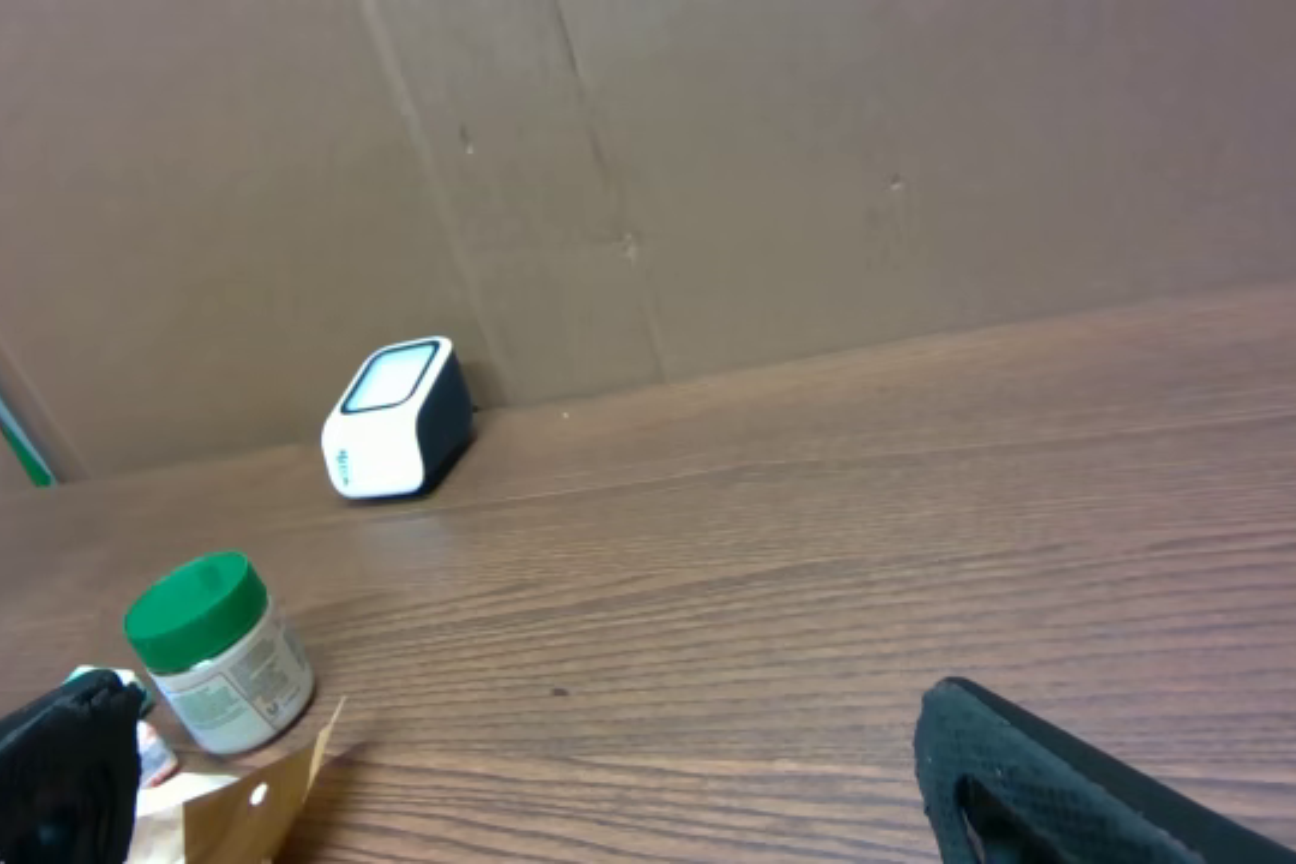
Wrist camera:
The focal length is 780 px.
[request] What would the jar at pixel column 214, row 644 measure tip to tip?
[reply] around 9.8 centimeters
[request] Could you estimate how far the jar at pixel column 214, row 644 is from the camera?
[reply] around 36.9 centimeters
